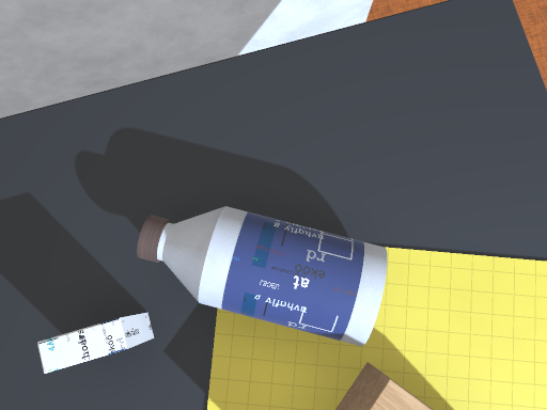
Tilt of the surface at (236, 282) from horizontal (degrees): 25
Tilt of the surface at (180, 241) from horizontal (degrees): 34
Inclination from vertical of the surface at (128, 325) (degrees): 0
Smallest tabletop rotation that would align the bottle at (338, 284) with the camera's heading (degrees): 76
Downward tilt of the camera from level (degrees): 81
